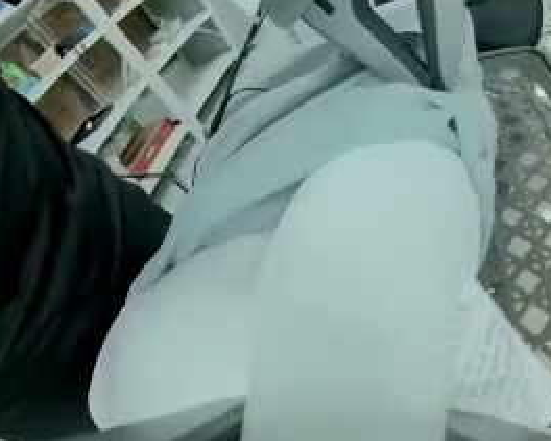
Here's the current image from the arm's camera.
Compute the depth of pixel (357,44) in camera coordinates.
I'd say 17.6 centimetres.
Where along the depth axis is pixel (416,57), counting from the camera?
Maybe 18.2 centimetres.
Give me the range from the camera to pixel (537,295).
24.3 centimetres from the camera.
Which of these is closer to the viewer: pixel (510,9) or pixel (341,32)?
The nearer one is pixel (341,32).
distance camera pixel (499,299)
Roughly 26.3 centimetres from the viewpoint.
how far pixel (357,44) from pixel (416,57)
About 4.2 centimetres.
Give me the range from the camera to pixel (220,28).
Depth: 263.2 centimetres.
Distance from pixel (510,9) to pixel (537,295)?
Best guess: 107.0 centimetres.
